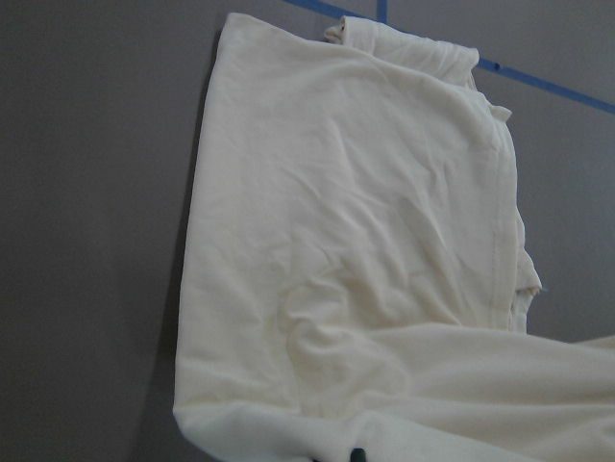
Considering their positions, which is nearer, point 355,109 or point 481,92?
point 355,109

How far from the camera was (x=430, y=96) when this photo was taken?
37.8 centimetres

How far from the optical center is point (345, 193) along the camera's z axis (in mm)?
328

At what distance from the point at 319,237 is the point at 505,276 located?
0.610 ft

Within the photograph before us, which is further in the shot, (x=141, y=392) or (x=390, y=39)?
(x=390, y=39)

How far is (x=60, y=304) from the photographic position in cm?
25.6

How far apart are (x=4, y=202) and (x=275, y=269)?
0.16 m

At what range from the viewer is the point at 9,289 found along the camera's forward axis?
9.75 inches

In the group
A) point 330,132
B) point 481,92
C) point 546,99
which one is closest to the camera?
point 330,132

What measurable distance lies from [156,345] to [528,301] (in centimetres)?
31.8

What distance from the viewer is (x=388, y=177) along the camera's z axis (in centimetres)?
35.0

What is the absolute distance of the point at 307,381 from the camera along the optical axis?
0.29 m

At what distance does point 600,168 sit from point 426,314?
276 millimetres

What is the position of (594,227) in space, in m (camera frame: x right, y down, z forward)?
(0.290, -0.006, 0.451)

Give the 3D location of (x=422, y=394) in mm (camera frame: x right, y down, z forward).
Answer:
(66, 93, 260)

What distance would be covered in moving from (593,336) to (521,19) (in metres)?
0.32

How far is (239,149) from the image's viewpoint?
30.0 centimetres

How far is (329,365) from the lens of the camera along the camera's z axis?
27.7 centimetres

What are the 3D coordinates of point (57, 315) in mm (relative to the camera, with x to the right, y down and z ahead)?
(-144, 47, 255)

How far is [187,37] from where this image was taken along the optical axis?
0.990 ft

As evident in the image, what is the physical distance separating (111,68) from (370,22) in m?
0.20

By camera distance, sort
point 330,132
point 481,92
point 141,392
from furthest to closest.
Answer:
point 481,92, point 330,132, point 141,392
